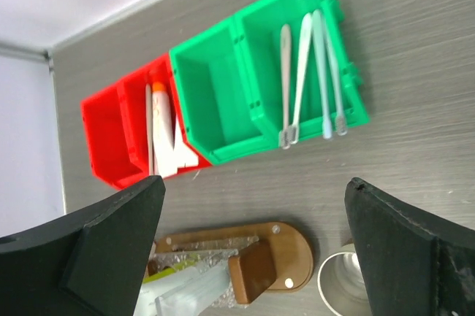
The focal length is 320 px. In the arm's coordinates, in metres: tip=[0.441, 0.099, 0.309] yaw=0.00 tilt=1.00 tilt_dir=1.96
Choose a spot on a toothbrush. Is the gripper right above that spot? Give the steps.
Toothbrush: pixel (324, 130)
Spot straight below the gripper: (370, 162)
Gap right in the picture ≈ -0.042 m
Gap up in the picture ≈ 0.040 m
Picture right, in the arm's axes = (cos(yaw), sin(yaw)) = (cos(0.00), sin(0.00)) = (1.000, 0.000)
Picture up, in the arm's axes = (-sin(yaw), cos(yaw)) = (0.000, 1.000)
Move = gap right · picture right + gap up · picture up = -0.042 · (1.000, 0.000) + 0.040 · (0.000, 1.000) = (-0.042, 0.040) m
Target = tip + move = (0.441, 0.099) + (-0.042, 0.040) = (0.399, 0.139) m
Distance to move = √((-0.042)² + 0.040²) = 0.058 m
Lined up (within 0.02 m)? 0.058 ≥ 0.02, so no
